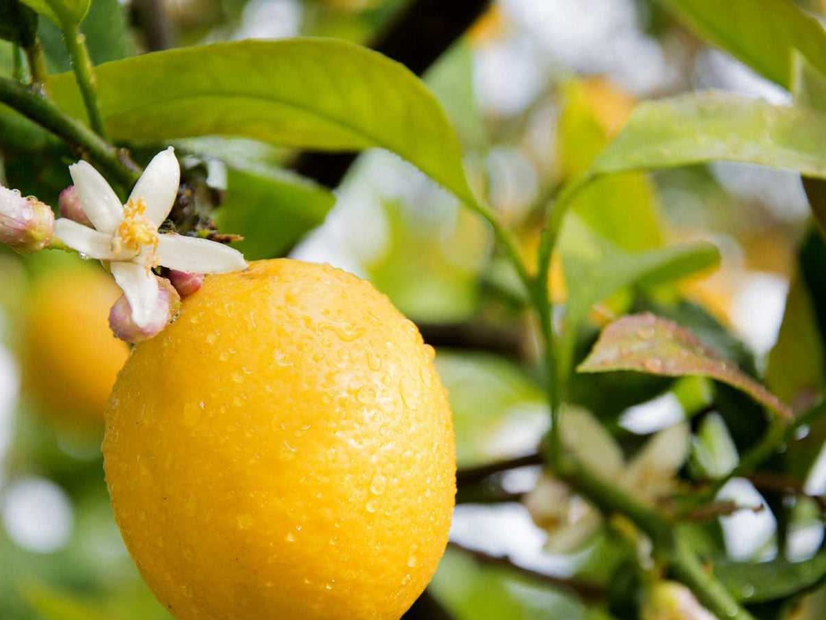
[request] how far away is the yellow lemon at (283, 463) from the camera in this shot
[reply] 0.256 m.
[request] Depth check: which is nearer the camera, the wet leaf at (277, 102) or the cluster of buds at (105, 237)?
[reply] The cluster of buds.
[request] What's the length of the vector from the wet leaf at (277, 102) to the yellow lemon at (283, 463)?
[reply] 0.094 m.
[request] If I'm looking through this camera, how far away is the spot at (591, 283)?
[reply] 0.383 m.
